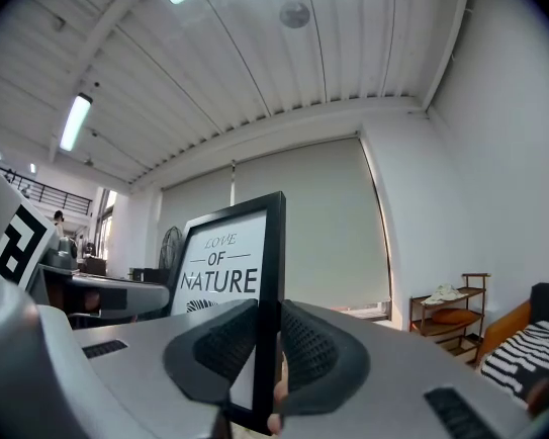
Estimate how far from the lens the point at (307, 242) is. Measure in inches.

roughly 74 inches

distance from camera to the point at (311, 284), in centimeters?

roughly 174 centimeters

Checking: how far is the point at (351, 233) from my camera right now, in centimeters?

roughly 175 centimeters

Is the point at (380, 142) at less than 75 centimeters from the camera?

no

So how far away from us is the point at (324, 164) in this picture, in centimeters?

roughly 205 centimeters

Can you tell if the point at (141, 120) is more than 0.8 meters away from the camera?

yes

